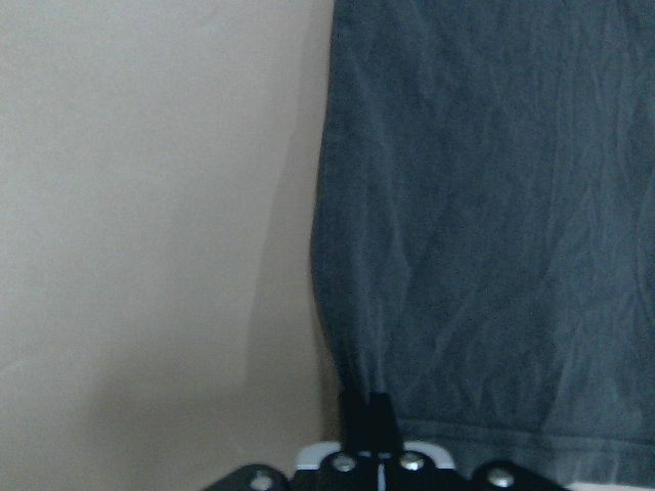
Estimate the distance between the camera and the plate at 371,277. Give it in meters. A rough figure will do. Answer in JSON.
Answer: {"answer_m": null}
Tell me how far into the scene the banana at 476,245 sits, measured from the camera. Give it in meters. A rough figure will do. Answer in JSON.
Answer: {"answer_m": null}
